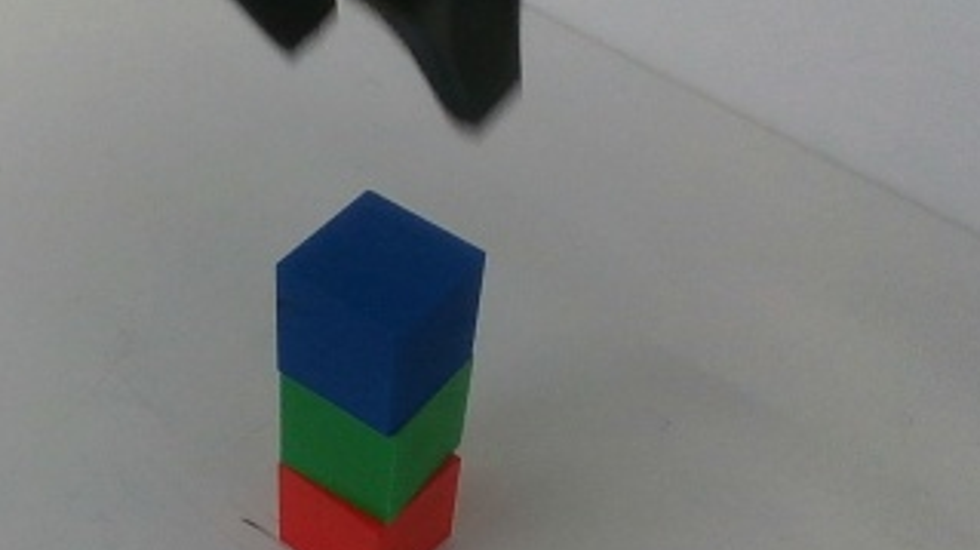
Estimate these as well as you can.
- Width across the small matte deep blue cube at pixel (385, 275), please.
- 0.071 m
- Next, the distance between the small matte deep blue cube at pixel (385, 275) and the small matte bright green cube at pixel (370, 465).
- 0.075 m
